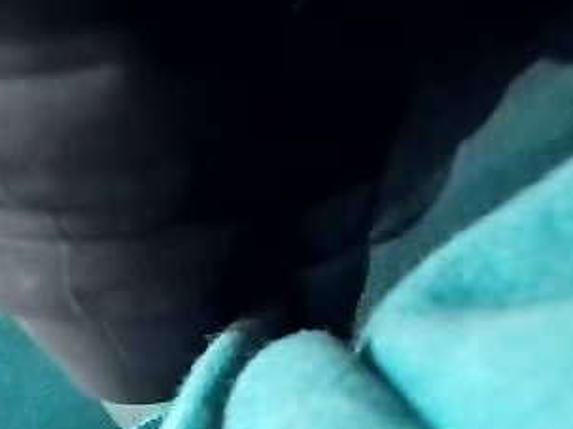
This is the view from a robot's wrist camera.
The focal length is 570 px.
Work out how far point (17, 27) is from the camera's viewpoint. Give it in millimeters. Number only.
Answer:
67
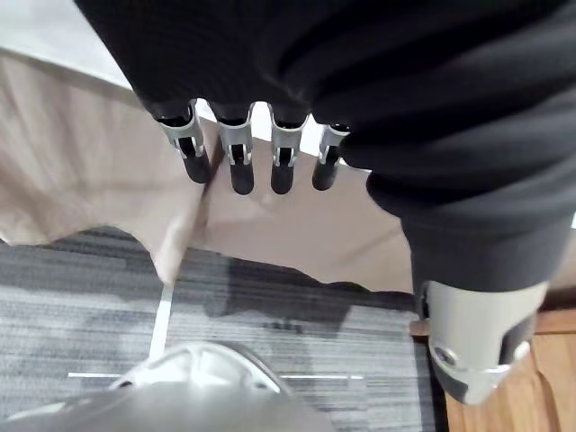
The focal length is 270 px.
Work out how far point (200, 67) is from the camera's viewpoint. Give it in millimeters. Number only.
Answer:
69
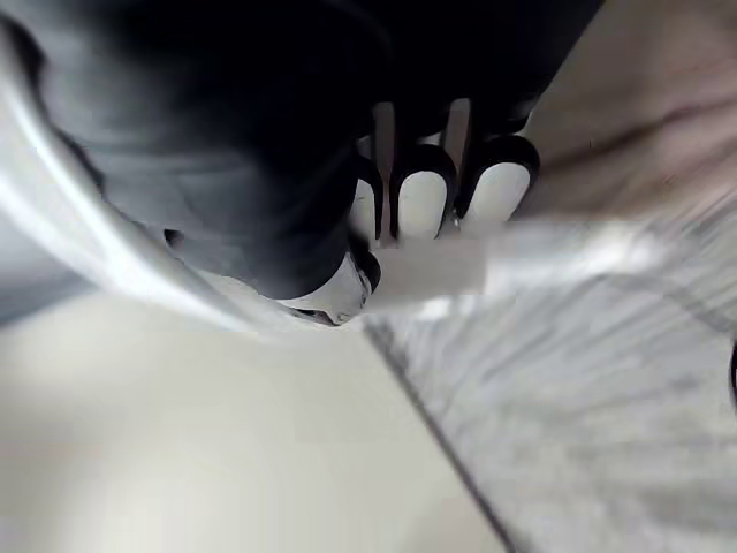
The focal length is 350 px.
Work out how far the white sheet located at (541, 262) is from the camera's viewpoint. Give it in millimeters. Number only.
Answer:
204
